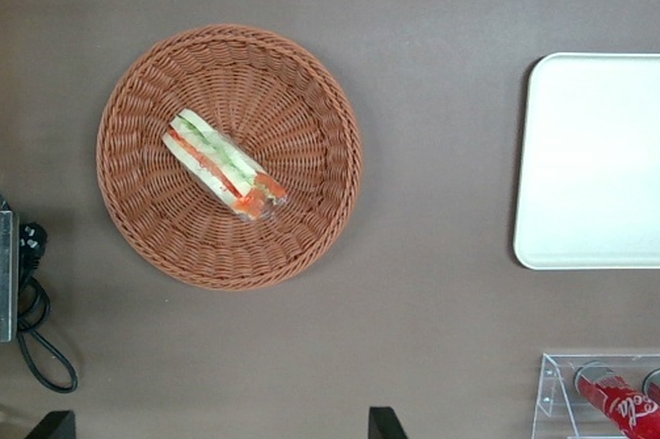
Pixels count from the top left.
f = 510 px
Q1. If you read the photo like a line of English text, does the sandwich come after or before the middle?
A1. before

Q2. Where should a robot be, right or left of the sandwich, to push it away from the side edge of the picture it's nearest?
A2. left

